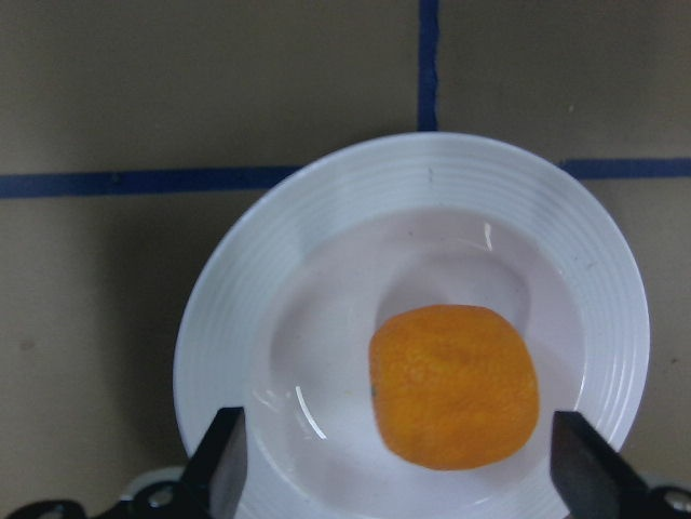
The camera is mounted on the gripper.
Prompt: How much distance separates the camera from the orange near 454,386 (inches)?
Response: Close to 7.6 inches.

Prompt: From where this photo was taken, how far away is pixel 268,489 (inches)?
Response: About 9.3 inches from the camera.

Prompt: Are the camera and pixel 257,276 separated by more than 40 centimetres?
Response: no

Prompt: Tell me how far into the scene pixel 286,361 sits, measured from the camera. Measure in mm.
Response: 235 millimetres or so.

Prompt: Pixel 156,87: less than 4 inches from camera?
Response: no

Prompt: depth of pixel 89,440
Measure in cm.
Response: Pixel 89,440 sits about 24.8 centimetres away.

